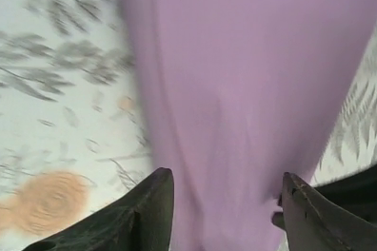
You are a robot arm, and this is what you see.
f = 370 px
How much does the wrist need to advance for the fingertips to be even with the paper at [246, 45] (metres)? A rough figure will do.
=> 0.14 m
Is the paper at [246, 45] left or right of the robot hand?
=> Right
